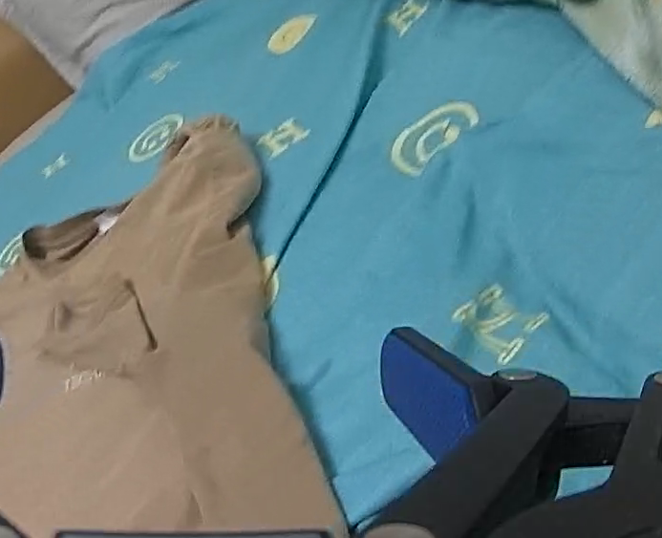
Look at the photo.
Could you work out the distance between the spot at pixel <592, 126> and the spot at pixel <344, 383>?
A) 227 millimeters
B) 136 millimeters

A

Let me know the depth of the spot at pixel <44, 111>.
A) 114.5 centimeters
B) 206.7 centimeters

A

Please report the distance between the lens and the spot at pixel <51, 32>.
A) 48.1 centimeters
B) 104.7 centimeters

B

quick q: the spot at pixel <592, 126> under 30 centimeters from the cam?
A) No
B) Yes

A

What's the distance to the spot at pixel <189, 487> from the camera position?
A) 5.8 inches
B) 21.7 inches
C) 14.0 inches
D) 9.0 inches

C

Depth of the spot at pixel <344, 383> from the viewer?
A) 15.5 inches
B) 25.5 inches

A

